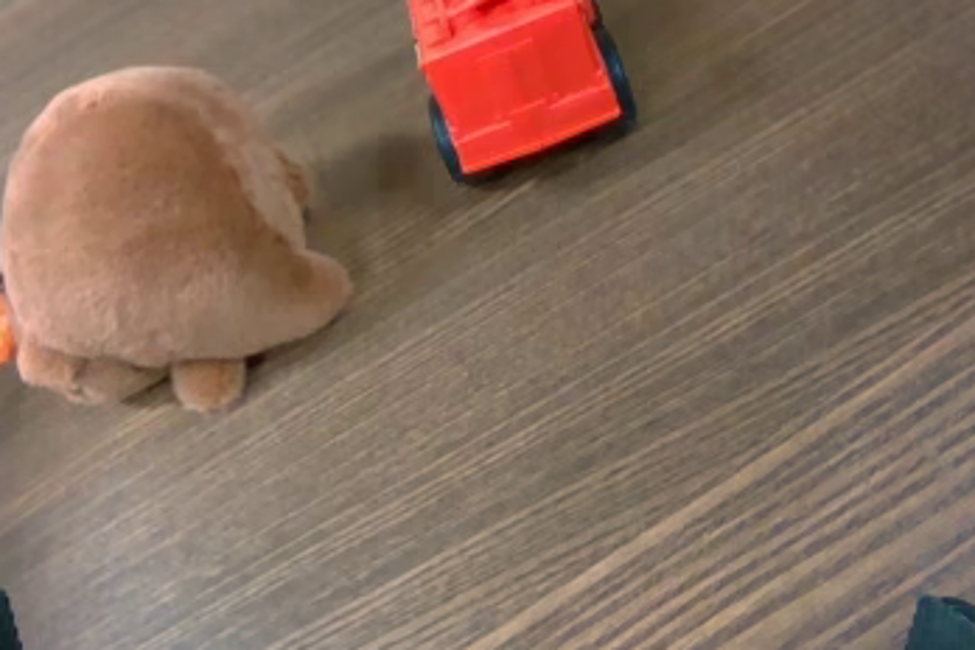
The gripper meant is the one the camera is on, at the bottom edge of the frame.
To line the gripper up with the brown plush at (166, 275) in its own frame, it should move 8.3 cm left and 2.7 cm down.
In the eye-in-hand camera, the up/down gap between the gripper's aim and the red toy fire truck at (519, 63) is 2.7 cm up.
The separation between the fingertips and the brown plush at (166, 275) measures 18.3 cm.
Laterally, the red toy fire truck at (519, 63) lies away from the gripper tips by 1.5 cm right.
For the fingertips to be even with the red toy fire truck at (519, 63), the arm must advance 18.6 cm.
